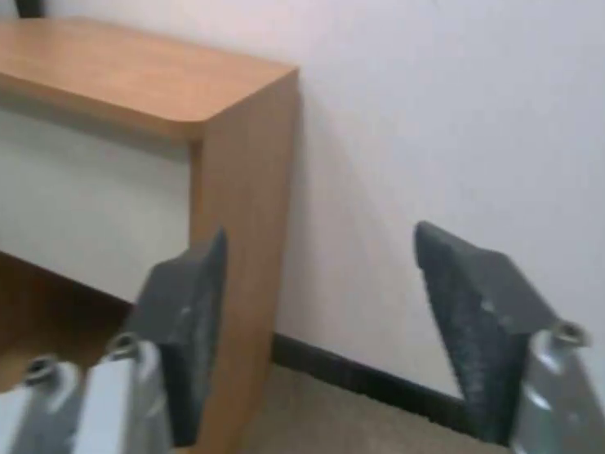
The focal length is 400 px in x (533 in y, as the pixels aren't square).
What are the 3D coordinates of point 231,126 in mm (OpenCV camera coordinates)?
(-71, -75, 393)

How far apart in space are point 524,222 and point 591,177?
0.090m

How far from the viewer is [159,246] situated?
0.382 meters

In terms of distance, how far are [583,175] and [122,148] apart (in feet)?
1.891

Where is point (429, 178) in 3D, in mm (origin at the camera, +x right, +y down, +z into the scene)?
(190, -55, 606)

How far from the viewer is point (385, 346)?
2.365 ft

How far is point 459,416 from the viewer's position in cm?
73.0

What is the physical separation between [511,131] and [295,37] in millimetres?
323

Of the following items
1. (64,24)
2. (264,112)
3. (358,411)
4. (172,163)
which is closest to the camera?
(172,163)

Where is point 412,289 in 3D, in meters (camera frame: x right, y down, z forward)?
(0.185, 0.079, 0.670)

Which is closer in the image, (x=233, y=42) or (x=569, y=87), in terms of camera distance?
(x=569, y=87)

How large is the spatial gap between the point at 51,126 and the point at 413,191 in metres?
0.482

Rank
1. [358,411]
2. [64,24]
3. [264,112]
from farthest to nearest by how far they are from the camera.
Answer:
[358,411], [64,24], [264,112]

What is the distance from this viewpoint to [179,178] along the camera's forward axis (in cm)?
35.4

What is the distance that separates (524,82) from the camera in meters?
0.536

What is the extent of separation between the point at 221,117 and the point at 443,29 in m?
0.343

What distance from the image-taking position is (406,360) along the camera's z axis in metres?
0.718

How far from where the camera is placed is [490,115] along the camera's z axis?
559 millimetres

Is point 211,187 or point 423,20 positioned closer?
point 211,187

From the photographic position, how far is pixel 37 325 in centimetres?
66.2

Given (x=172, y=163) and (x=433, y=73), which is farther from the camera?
(x=433, y=73)

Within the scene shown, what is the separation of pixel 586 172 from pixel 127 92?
0.574 metres

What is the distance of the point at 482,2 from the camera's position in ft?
1.719
